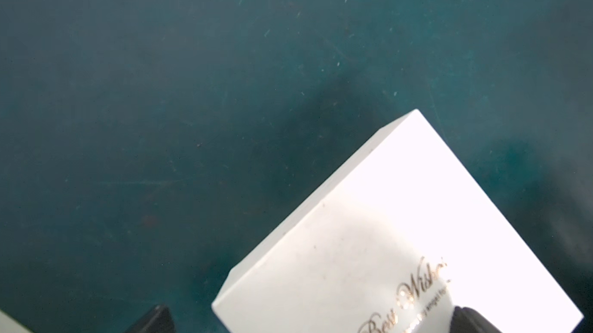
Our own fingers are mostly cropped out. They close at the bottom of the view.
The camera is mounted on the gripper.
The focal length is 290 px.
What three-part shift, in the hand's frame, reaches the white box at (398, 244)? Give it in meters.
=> Roughly 0.027 m right, 0.025 m up and 0.009 m forward.
